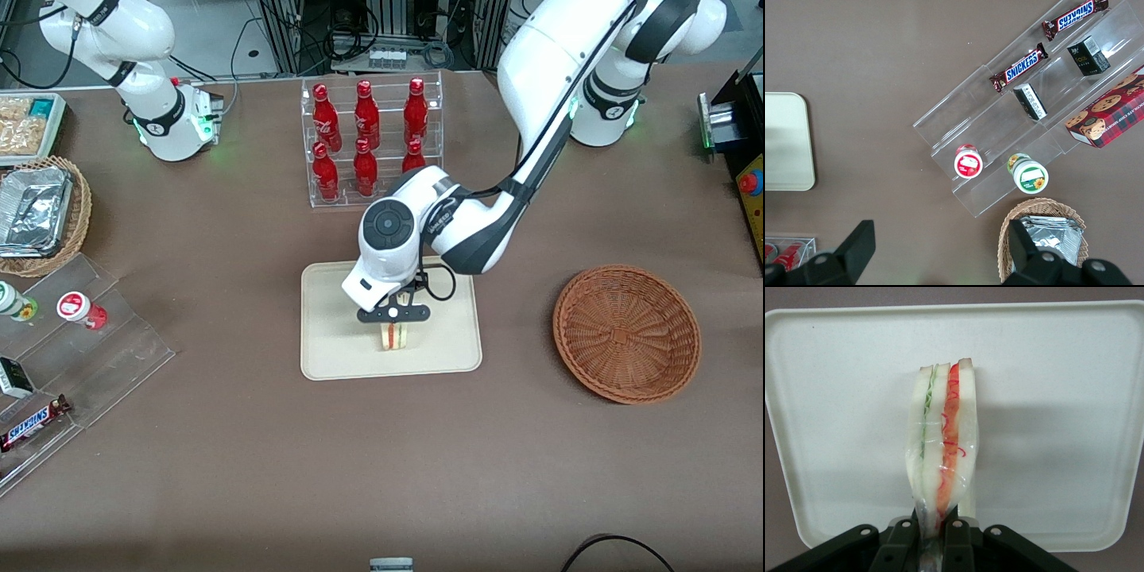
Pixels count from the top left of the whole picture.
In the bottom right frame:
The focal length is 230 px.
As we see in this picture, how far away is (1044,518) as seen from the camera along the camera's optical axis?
271 mm

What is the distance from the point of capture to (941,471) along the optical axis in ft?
0.477

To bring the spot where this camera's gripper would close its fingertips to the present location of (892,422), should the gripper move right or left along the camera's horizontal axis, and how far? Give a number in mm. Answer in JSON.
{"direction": "left", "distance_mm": 55}

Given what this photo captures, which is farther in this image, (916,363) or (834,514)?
(834,514)

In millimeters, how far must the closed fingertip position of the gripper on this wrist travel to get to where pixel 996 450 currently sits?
107

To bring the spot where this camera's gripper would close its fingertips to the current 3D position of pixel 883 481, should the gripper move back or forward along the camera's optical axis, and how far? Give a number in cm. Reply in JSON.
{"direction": "forward", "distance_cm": 9.7}

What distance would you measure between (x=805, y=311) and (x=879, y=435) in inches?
5.25

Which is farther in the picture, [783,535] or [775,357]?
[783,535]

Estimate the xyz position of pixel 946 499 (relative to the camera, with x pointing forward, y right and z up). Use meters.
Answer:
(0.138, -0.006, -0.040)

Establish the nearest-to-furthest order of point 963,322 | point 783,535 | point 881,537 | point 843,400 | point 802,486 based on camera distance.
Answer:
point 881,537 < point 963,322 < point 843,400 < point 802,486 < point 783,535

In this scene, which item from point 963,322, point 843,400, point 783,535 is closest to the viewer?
point 963,322

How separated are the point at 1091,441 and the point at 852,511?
11.08 inches

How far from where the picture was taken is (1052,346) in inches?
8.66

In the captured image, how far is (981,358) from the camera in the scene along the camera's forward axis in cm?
22.4

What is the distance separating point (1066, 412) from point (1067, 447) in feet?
0.129

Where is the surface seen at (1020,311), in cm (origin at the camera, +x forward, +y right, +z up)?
(21.2, 6.0, 11.2)

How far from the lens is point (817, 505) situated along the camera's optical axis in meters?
0.270

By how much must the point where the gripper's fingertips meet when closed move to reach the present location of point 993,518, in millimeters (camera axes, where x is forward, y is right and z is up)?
(108, 57, -49)

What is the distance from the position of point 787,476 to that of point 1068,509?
0.322 metres

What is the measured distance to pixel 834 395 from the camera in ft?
0.771

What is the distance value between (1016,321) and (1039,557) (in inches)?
7.82

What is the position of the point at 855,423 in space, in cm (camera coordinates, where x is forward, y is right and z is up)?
(24.3, -10.7, 0.9)

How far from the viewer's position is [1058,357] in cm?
22.3

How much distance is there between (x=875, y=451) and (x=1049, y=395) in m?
0.193

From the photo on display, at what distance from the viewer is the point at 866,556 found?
0.105 m

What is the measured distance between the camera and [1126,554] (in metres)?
0.284

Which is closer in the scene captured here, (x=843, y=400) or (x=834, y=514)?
(x=843, y=400)
